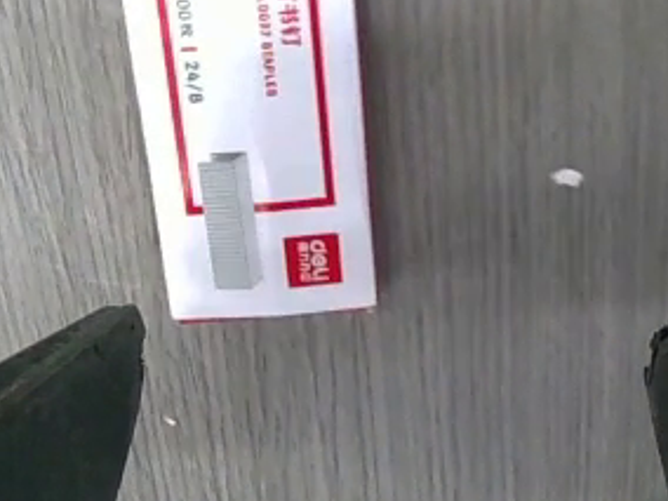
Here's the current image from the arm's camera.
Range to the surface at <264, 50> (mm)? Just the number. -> 155
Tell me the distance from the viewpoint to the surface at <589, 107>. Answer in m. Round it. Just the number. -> 0.17
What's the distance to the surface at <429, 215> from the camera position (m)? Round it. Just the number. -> 0.18
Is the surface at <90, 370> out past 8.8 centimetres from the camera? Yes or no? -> Yes
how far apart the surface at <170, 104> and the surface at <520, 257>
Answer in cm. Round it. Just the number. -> 7
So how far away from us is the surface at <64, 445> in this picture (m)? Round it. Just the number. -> 0.12
